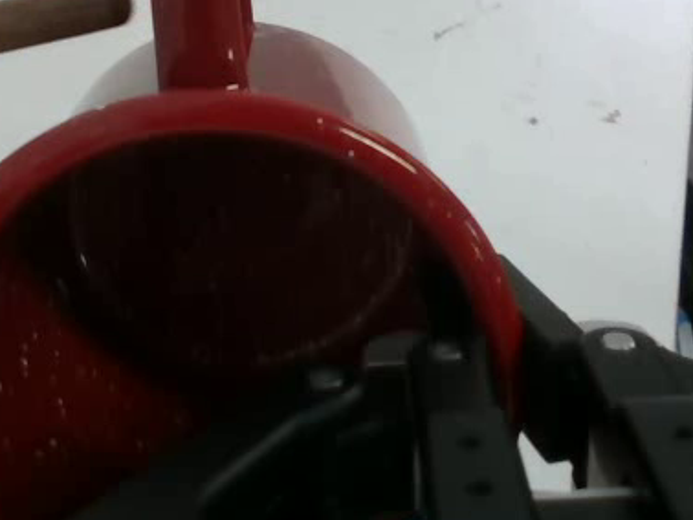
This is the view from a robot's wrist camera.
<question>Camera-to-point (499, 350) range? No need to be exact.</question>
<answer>16 centimetres</answer>
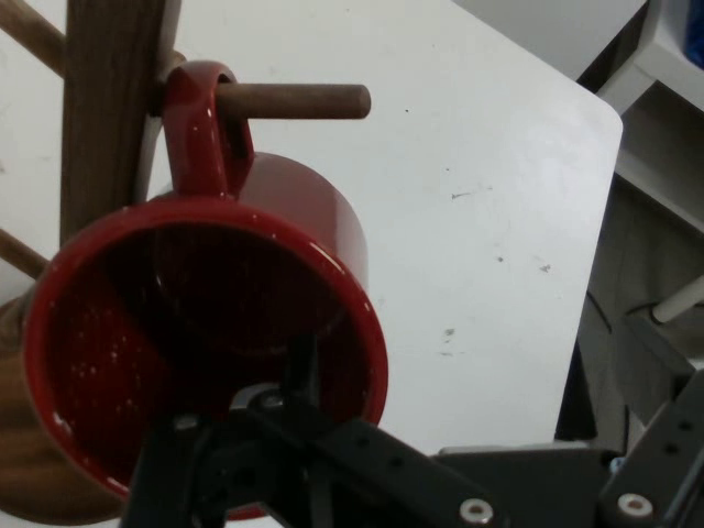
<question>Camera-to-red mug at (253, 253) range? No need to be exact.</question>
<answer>23 centimetres</answer>
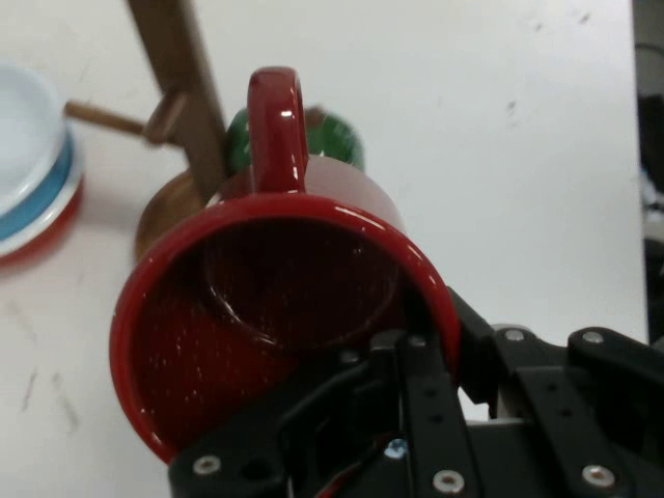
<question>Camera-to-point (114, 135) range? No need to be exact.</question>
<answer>49 centimetres</answer>
